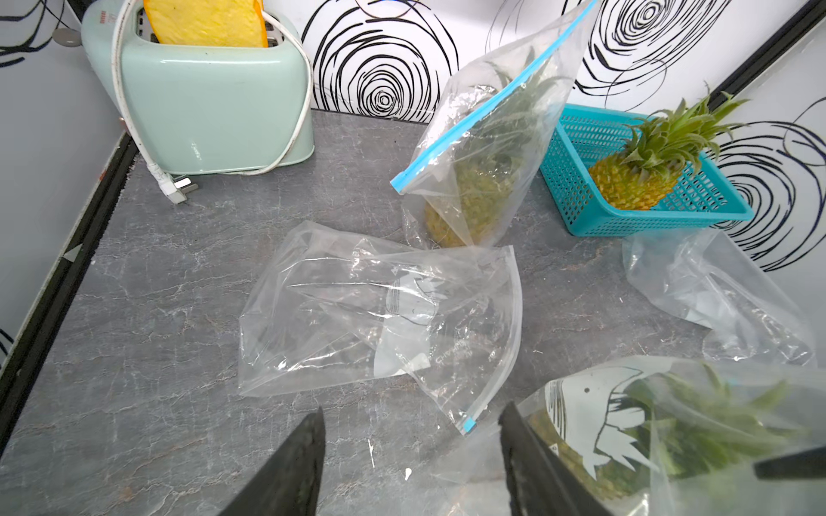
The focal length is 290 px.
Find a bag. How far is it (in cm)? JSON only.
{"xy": [463, 185], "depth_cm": 32.9}
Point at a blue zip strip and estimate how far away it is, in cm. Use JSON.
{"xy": [440, 145], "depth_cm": 25.1}
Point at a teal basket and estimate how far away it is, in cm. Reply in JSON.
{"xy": [704, 201], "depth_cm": 58.6}
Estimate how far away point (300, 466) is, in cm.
7.4
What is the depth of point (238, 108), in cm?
36.0
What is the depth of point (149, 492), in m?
0.263
